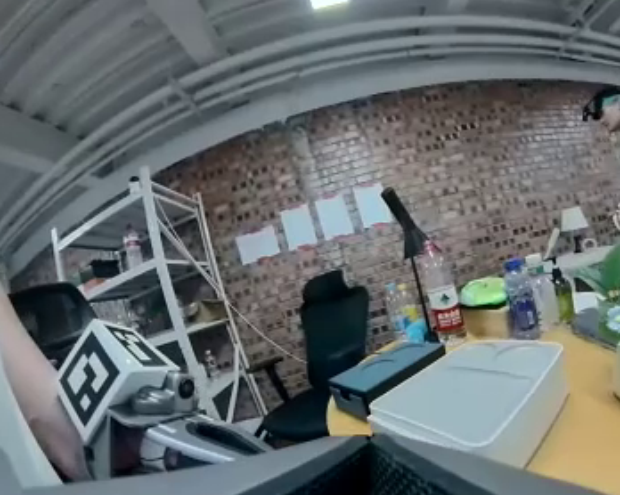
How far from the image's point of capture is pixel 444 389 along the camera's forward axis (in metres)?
0.311

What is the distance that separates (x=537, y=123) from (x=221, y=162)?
2.595 m

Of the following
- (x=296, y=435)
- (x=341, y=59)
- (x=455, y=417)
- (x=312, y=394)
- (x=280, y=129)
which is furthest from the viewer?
(x=280, y=129)

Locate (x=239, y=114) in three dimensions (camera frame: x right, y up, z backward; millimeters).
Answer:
(-596, 1090, -2216)

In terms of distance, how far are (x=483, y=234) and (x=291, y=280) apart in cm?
147.9

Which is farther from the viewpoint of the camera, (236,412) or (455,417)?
(236,412)

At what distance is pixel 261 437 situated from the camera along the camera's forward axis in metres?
1.696

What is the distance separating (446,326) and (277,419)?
101.9cm

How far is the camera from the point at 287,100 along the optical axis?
2153mm

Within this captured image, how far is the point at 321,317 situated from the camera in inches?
63.74

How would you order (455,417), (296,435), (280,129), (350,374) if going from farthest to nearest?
(280,129)
(296,435)
(350,374)
(455,417)

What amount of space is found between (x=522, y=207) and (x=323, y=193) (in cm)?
154.4

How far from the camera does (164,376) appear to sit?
191 mm

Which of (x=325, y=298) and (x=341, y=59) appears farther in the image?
(x=341, y=59)

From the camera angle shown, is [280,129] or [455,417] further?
[280,129]

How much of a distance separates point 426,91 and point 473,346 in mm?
2217

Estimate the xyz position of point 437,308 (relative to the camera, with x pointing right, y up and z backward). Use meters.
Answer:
(0.361, -0.169, -0.695)

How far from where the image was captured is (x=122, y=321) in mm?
1595

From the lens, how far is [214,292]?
6.810 ft

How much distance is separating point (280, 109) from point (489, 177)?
170.4 cm

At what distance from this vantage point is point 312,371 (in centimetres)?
156.2

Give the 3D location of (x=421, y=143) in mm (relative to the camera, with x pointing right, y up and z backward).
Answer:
(806, 820, -1921)

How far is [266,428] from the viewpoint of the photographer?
118.3cm
